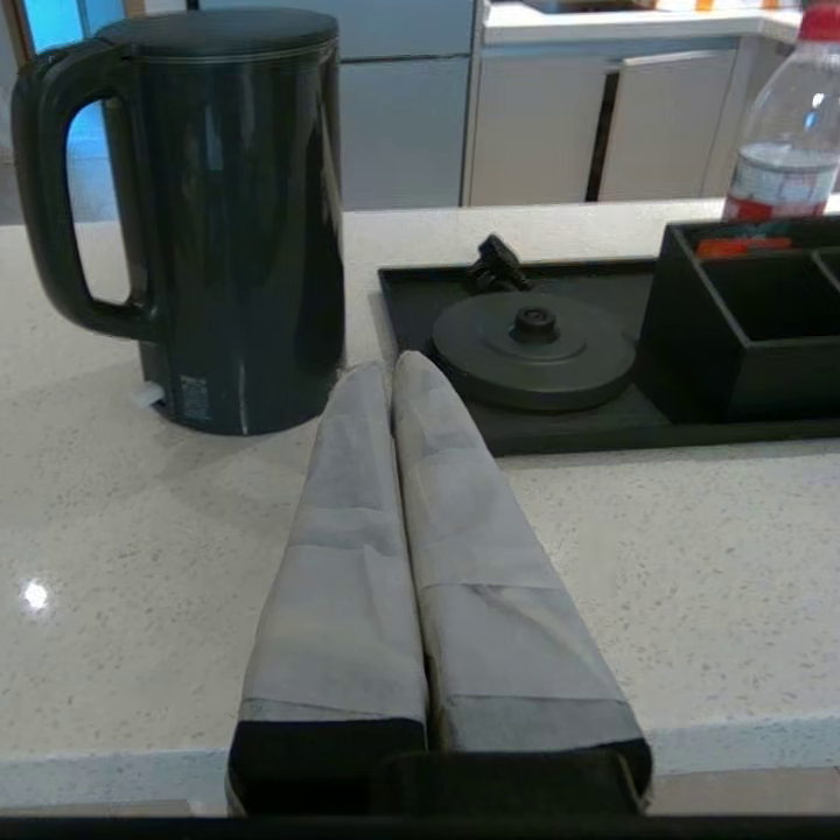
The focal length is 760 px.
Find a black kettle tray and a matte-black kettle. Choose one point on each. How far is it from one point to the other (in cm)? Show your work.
Black kettle tray: at (657, 418), depth ≈ 48.1 cm
Matte-black kettle: at (210, 79), depth ≈ 36.1 cm
Gap across the image ≈ 31.1 cm
Depth gap = 48.1 − 36.1 = 12.0 cm
Total distance = √(gap across the image² + depth gap²) = √(31.1² + 12.0²) = 33.3 cm
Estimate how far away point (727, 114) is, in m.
1.91
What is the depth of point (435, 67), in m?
1.75
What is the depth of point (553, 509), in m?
0.42
